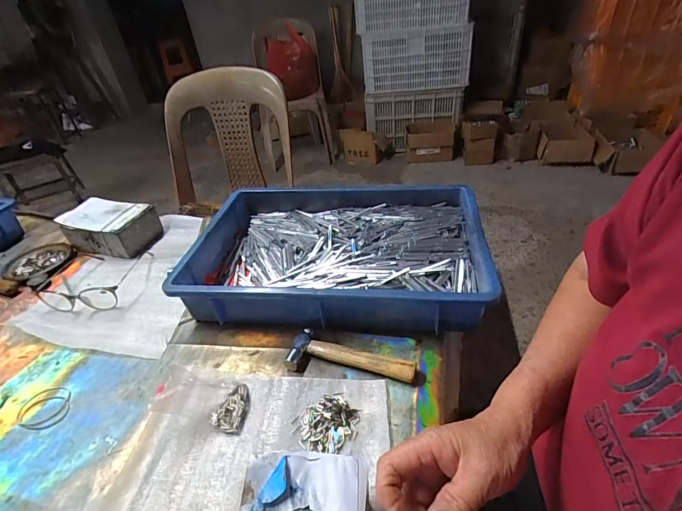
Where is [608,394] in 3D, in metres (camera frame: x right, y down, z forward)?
(0.163, 0.084, 0.224)

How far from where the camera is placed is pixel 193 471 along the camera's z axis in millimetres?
366

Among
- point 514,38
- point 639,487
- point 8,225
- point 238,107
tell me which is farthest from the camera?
point 514,38

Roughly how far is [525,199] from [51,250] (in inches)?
63.08

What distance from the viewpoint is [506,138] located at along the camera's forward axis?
1746mm

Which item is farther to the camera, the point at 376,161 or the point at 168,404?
the point at 376,161

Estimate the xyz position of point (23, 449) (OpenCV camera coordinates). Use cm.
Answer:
(-34.4, 21.1, 39.9)

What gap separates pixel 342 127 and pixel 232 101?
3.608 ft

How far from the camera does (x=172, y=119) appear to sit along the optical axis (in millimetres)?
951

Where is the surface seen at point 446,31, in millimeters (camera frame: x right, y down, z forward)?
(434, -919, 1512)

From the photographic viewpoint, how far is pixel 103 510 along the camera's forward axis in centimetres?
34.0

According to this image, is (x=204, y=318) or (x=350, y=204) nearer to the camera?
(x=204, y=318)

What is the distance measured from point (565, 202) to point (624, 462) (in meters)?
1.509

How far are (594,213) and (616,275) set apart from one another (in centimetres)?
137.7

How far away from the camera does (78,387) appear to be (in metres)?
0.460

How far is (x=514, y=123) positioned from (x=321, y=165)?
0.993 metres

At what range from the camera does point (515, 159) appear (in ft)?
5.723

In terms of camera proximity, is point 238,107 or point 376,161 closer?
point 238,107

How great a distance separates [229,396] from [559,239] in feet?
4.365

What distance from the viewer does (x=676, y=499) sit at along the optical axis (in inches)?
7.12

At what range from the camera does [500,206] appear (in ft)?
5.146

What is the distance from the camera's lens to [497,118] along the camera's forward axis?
1.788 m

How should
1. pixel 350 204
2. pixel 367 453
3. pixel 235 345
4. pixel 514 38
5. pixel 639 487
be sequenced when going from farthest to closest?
pixel 514 38, pixel 350 204, pixel 235 345, pixel 367 453, pixel 639 487
